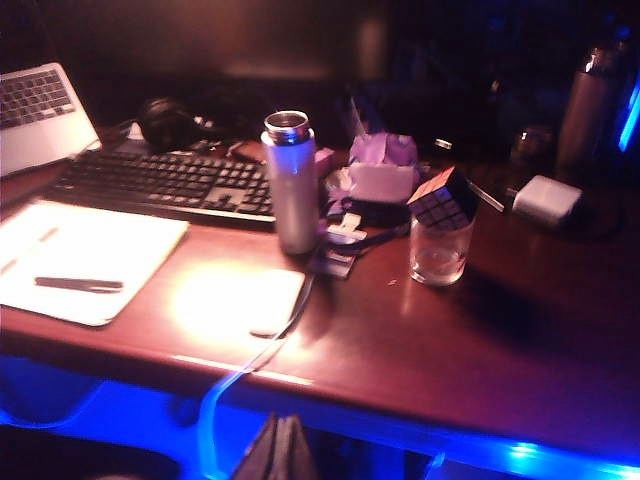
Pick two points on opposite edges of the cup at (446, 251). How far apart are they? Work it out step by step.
Physical size ≈ 7.2 cm
Endpoints: (410, 250), (467, 253)
Apparent size = √((467 - 410)² + (253 - 250)²) = 57 px
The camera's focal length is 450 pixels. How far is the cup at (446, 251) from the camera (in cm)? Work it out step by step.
Distance = focal length · physical size / apparent size = 450 · 7.2 / 57 = 56.8 cm
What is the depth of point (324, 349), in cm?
53.3
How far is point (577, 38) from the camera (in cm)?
97.9
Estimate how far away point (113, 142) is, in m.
0.930
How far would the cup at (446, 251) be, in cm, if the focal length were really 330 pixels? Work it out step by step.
Distance = focal length · physical size / apparent size = 330 · 7.2 / 57 = 41.7 cm
